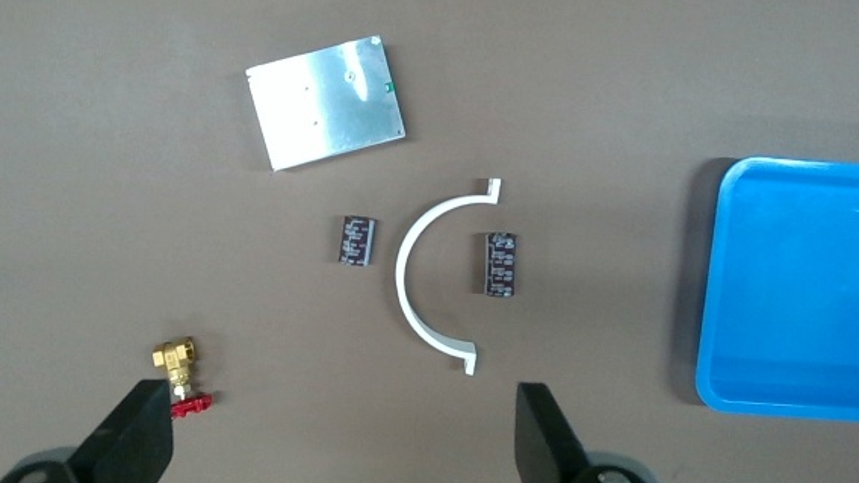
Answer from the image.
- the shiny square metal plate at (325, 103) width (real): 5.1 in
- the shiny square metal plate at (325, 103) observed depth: 21.7 in
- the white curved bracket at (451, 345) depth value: 23.2 in
